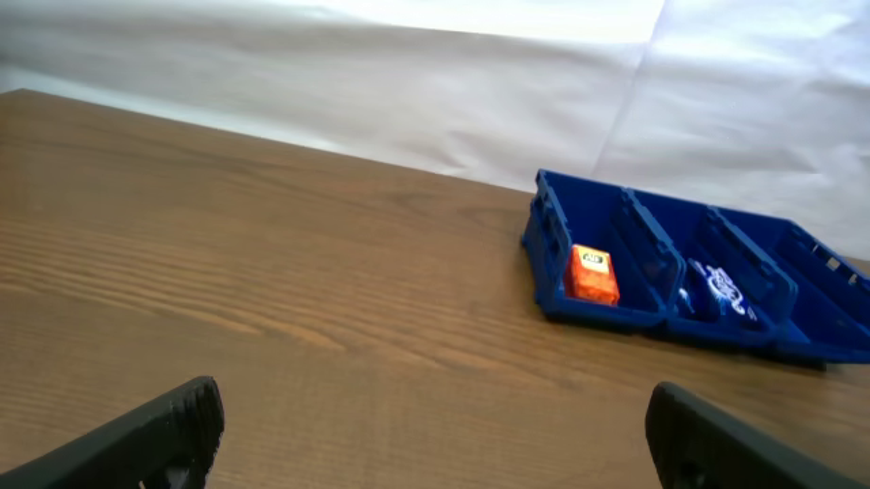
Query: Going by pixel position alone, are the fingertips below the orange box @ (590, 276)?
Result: Yes.
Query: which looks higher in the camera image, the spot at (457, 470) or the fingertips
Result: The fingertips.
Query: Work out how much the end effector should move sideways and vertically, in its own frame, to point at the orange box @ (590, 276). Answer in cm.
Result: 12.6 cm to the right, 12.0 cm down.
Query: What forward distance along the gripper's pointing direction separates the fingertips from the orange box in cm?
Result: 26.6 cm.
